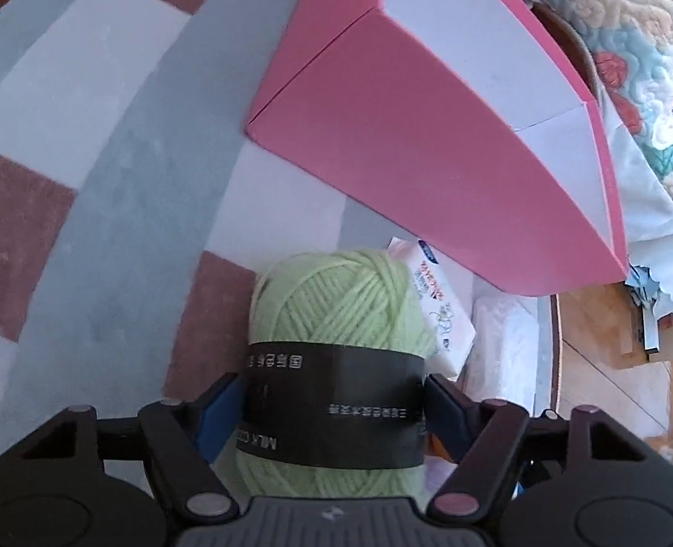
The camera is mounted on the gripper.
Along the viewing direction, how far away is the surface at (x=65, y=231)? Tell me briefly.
Somewhere near 5.5 inches.

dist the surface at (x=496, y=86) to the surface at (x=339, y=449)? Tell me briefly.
Close to 15.5 inches.

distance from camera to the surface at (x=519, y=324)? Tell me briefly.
13.6 inches from the camera.

